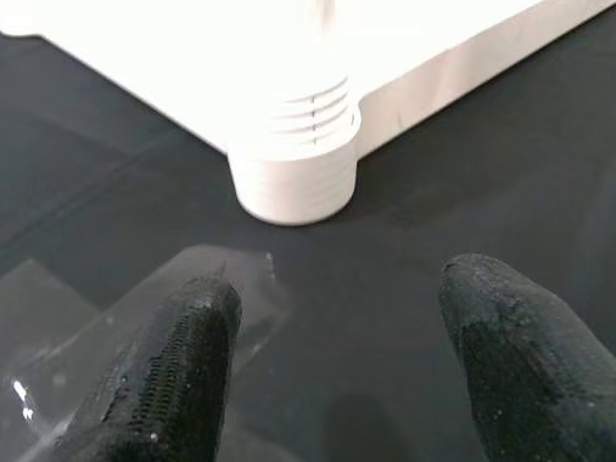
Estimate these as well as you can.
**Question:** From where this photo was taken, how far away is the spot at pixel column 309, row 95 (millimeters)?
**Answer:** Approx. 174 mm

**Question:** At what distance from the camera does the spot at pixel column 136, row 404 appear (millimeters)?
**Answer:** Approx. 64 mm

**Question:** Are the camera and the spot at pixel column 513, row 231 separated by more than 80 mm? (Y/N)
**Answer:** Y

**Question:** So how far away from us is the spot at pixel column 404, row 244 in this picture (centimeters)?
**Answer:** Approx. 20.5 cm

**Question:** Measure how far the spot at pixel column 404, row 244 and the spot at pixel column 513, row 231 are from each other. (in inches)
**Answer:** Approx. 1.8 in

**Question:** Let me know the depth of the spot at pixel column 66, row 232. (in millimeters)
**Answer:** Approx. 222 mm

